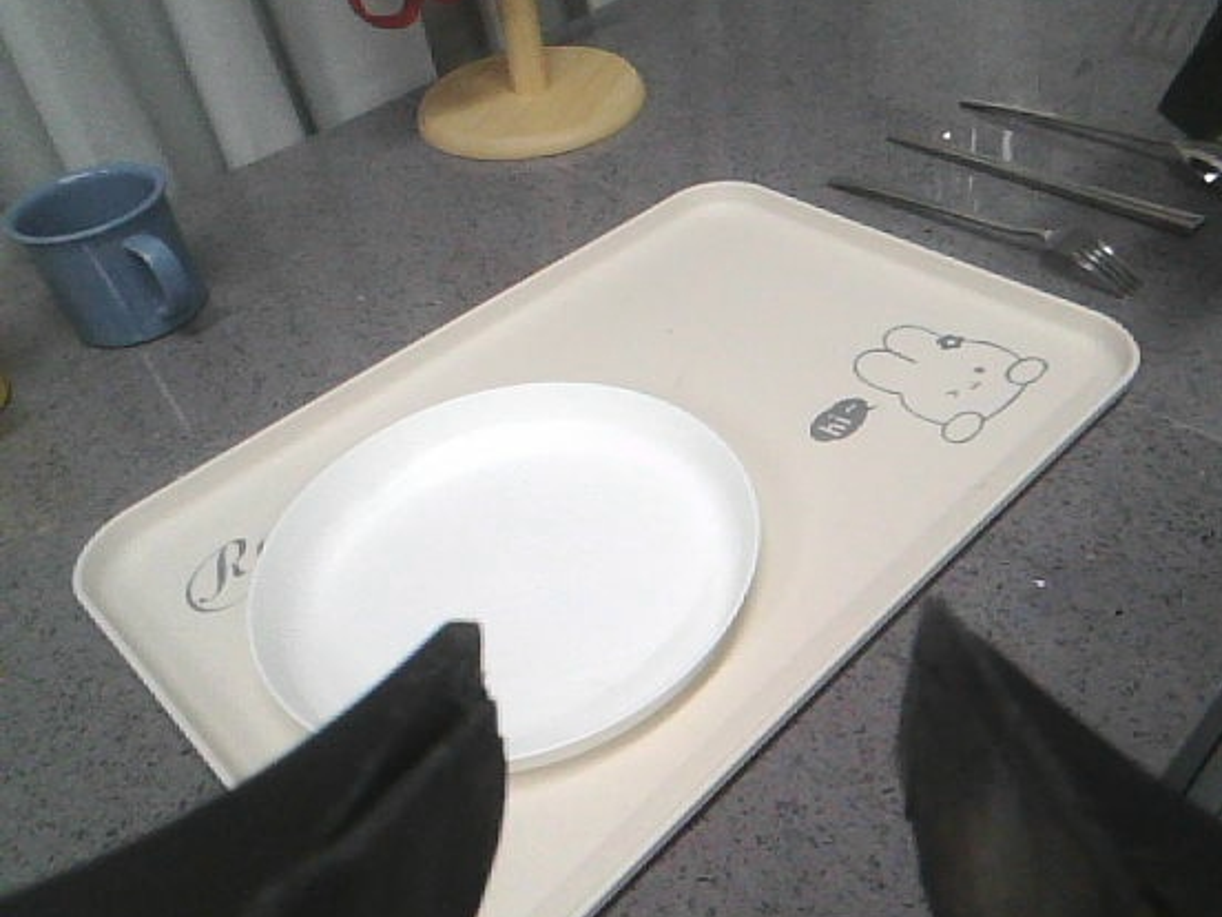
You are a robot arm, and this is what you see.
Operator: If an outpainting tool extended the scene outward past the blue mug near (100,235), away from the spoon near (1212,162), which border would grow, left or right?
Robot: left
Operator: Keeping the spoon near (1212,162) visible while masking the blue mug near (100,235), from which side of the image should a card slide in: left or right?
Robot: left
